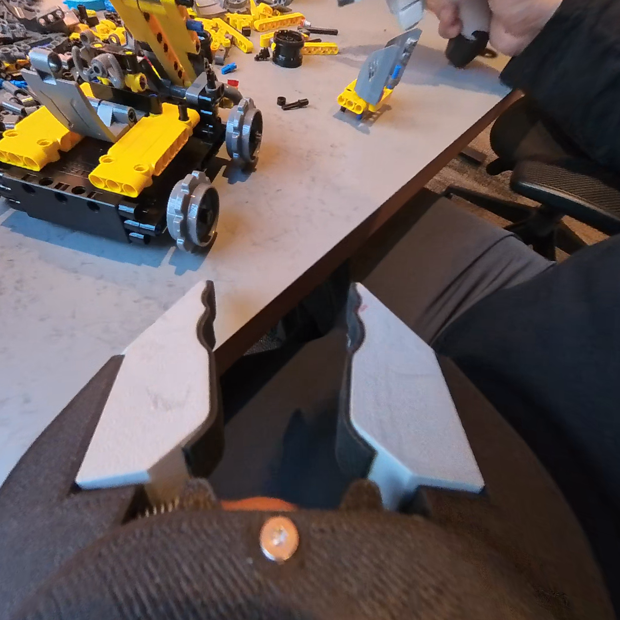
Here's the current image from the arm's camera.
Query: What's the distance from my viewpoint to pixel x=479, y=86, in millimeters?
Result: 359
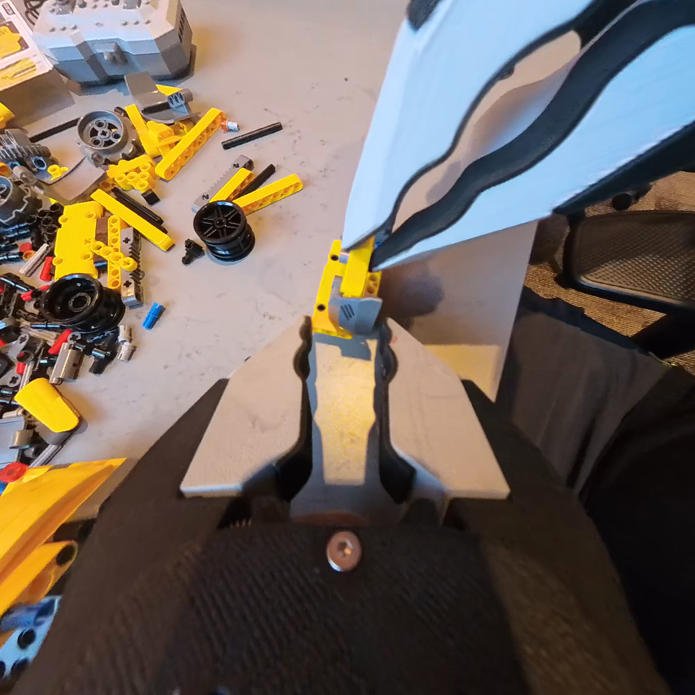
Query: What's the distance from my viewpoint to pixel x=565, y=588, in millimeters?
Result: 49
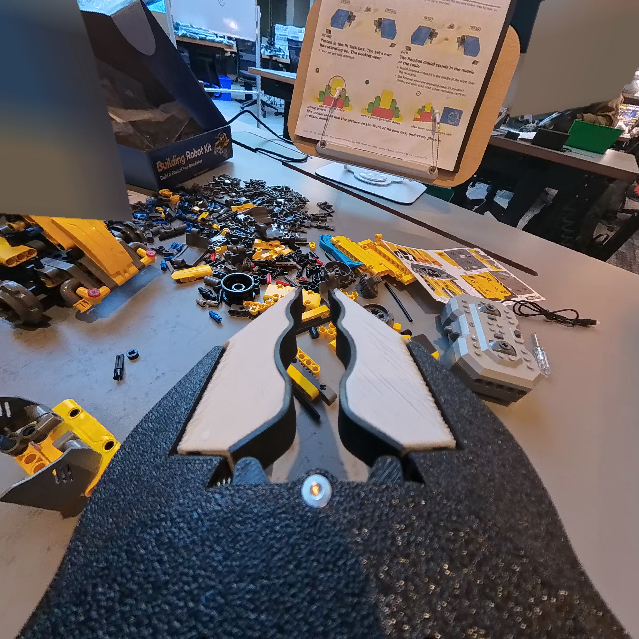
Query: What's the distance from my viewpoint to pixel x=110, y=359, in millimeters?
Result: 201
